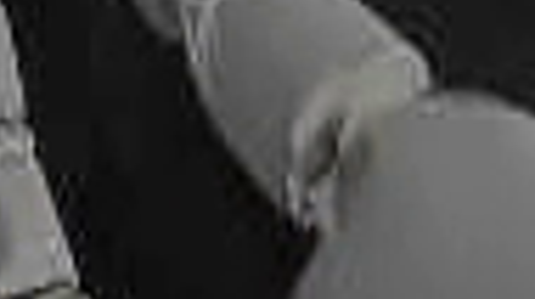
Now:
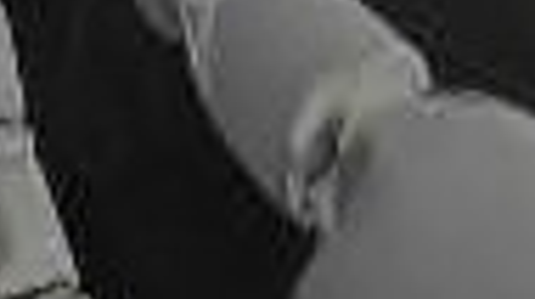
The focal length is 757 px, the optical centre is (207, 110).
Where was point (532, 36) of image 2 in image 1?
out of view
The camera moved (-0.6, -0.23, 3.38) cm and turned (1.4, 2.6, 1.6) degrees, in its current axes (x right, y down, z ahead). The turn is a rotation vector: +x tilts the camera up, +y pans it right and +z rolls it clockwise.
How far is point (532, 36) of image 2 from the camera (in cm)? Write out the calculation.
In image 1: out of view, so can't triangulate
Estimated depth ≈ 103.9 cm
